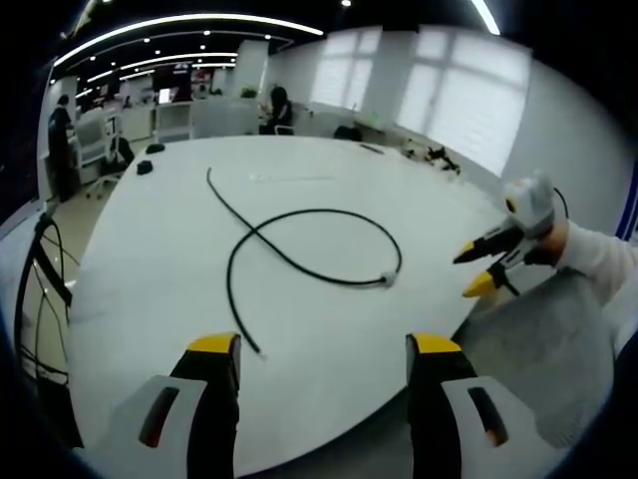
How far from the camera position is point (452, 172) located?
154.2 centimetres

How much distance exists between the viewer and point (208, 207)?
0.42m

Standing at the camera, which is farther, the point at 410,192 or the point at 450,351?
the point at 410,192

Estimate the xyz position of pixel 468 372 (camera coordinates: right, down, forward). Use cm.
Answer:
(6.2, 5.6, 6.1)

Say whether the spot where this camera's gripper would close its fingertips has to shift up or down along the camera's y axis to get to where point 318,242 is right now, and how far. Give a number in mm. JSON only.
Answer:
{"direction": "up", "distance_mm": 55}

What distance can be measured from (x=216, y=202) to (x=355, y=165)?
25.20 inches

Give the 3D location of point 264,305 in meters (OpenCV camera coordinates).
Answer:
(-0.077, 0.087, 0.269)

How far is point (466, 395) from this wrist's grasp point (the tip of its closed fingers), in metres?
0.08

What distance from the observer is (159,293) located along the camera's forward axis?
9.13 inches

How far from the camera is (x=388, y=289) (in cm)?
34.1

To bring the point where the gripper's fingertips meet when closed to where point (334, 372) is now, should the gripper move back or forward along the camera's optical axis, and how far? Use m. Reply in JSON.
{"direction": "forward", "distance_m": 0.100}

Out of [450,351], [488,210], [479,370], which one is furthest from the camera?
[488,210]

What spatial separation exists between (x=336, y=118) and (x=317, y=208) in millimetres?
1935

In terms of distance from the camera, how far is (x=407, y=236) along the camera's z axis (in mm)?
495

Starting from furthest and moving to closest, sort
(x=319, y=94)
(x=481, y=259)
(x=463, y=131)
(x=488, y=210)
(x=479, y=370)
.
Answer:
(x=319, y=94)
(x=463, y=131)
(x=488, y=210)
(x=481, y=259)
(x=479, y=370)

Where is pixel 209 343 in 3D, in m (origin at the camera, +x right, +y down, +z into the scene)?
(-0.054, 0.049, 0.083)

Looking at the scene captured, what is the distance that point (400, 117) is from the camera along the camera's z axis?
2318mm

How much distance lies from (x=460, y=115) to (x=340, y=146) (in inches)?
69.87

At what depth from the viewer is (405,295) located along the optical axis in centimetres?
33.6

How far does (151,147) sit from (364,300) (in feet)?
3.27

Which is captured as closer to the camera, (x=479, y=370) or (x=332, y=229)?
(x=479, y=370)

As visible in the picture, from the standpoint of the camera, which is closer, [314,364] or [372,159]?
[314,364]

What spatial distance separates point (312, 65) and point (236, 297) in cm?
471.4

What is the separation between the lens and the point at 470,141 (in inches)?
67.38

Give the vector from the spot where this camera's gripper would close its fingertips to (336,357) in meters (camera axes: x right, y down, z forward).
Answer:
(0.015, 0.084, 0.116)

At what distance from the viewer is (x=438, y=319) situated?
0.996 ft

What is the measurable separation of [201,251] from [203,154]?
569mm
